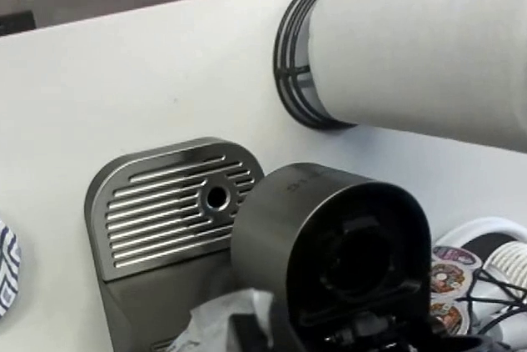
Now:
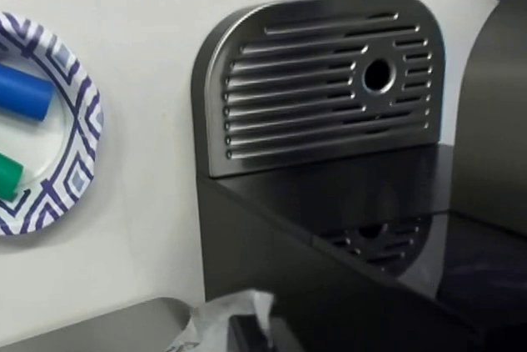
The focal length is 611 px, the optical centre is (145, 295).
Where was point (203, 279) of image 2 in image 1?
[112, 348]
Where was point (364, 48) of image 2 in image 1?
[203, 182]
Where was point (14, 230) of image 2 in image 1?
out of view
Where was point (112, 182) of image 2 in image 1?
[33, 290]
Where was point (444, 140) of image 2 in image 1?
hidden
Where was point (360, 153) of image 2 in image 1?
[212, 251]
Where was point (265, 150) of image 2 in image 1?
[143, 257]
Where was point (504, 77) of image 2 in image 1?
[247, 247]
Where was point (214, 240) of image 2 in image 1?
[112, 324]
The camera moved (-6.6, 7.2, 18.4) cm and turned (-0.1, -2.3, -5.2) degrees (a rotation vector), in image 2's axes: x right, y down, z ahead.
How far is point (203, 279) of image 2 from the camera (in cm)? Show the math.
Match in image 1: (112, 348)
Lens distortion: small
Corrected for the turn = (112, 348) rotated by (0.1, 2.3, 5.2) degrees = (132, 345)
Disparity in x = 132 - 203 = -71 px
Pixels from centre = 132 - 145 = -13 px
Depth = (focal length × move right - pixels from centre × move ahead) / disparity = (611 × (-6.6) - (-13) × 18.4) / (-71) = (-4032.6 - (-239.2)) / (-71) = -3793.4 / (-71) = 53.4 cm
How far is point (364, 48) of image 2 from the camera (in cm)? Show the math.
Match in image 1: (203, 182)
Lens distortion: small
Corrected for the turn = (203, 182) rotated by (0.1, 2.3, 5.2) degrees = (238, 187)
Disparity in y = 187 - 48 = 139 px
Pixels from centre = 187 - 295 = -108 px
Depth = (focal length × move down - pixels from centre × move ahead) / disparity = (611 × 7.2 - (-108) × 18.4) / 139 = (4399.2 - (-1987.2)) / 139 = 6386.4 / 139 = 45.9 cm
